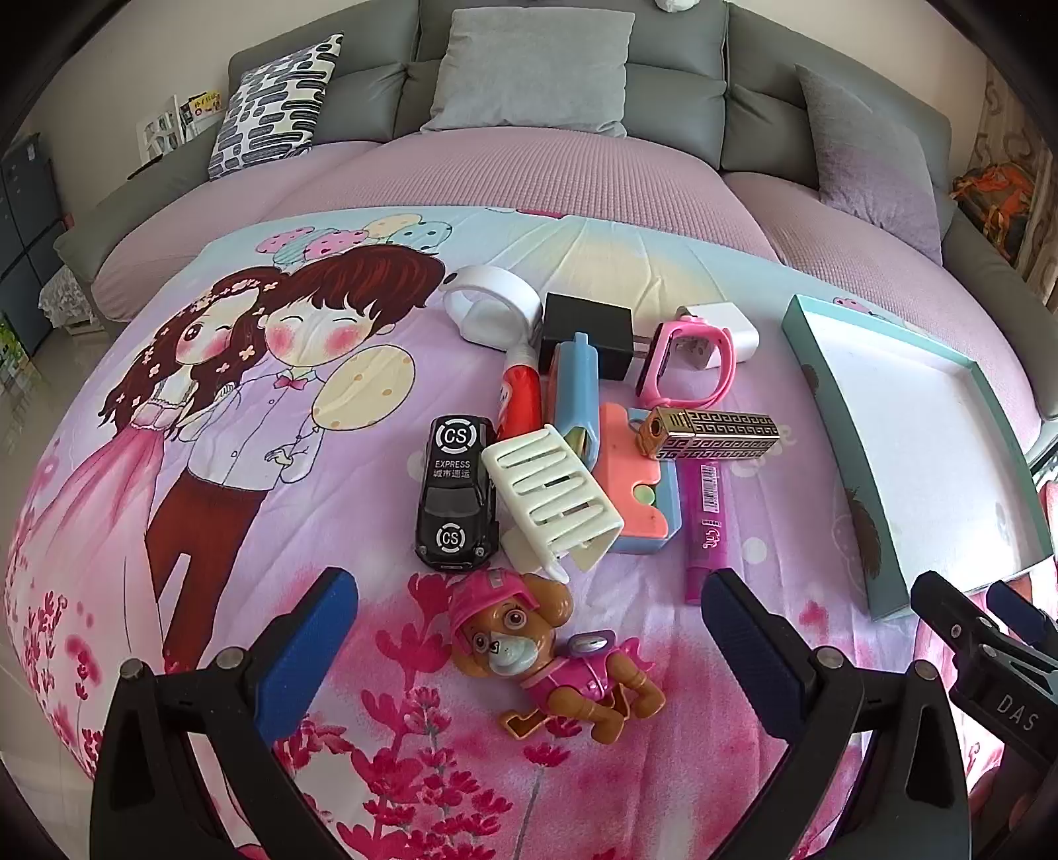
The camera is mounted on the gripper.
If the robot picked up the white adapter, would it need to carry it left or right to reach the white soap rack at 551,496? left
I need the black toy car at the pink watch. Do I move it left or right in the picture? right
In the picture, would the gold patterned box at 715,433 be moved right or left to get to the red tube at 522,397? left
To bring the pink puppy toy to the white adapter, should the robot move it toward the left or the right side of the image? right
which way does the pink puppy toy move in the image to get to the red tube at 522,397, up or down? up
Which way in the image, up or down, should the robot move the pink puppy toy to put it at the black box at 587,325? up
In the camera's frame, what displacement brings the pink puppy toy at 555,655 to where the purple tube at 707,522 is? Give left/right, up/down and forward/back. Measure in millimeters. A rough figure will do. right by 71mm; up by 39mm; forward by 40mm
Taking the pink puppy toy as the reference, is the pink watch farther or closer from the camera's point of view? farther
